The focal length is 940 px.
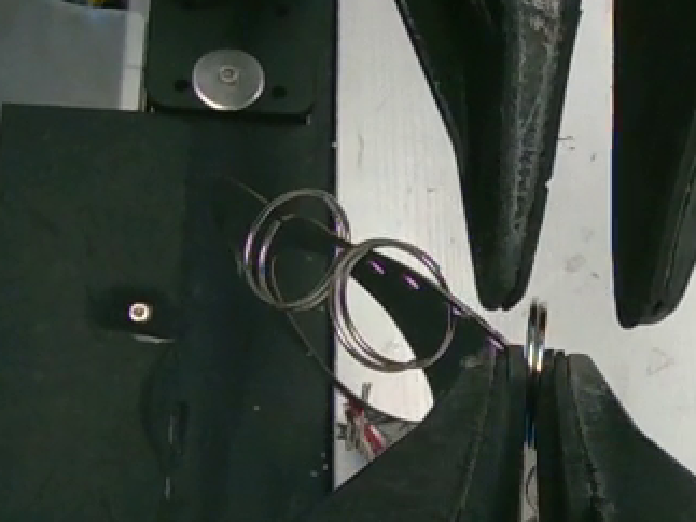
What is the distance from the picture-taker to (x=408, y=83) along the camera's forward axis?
44.1 centimetres

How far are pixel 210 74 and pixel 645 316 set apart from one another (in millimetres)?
314

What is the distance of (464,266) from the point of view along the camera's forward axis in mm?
418

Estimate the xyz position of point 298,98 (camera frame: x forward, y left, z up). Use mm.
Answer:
(425, 20, 72)

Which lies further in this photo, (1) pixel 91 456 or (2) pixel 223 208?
(2) pixel 223 208

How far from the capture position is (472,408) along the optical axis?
0.11 meters

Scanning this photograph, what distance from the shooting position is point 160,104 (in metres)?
0.42

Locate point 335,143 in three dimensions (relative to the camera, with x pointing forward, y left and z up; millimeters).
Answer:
(430, 4, 53)

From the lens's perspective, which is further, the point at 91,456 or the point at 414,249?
the point at 414,249

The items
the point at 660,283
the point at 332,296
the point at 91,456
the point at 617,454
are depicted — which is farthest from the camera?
the point at 332,296

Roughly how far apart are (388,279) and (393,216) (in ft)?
0.10

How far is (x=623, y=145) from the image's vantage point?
153 millimetres

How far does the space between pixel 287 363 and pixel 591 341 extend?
134mm

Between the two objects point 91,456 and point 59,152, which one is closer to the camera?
point 91,456

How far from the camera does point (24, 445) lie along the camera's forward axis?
0.38 meters

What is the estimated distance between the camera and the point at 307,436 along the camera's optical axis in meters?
0.39

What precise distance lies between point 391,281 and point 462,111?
26.4cm

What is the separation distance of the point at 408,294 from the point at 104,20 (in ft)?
0.58

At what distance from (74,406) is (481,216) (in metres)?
0.28

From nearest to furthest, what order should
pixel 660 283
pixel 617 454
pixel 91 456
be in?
pixel 617 454 → pixel 660 283 → pixel 91 456

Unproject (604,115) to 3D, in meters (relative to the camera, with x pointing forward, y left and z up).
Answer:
(0.447, -0.126, 0.072)

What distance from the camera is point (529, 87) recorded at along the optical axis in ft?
0.40

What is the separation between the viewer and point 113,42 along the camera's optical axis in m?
0.43
